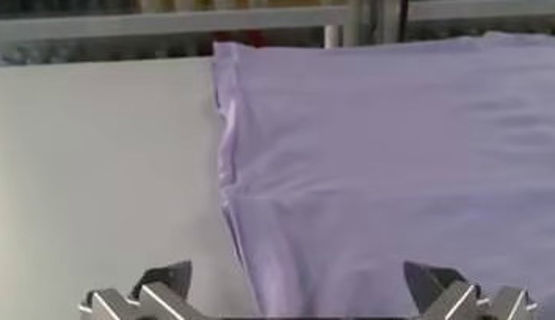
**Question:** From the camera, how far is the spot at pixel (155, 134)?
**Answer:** Close to 38.0 centimeters.

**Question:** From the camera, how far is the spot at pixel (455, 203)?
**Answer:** Close to 30.1 centimeters.

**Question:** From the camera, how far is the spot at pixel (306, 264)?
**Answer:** Close to 25.6 centimeters.

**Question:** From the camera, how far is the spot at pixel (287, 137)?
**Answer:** Close to 37.5 centimeters.

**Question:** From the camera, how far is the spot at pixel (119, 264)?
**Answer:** Close to 25.7 centimeters.

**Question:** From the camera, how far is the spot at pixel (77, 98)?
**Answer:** Close to 44.0 centimeters.

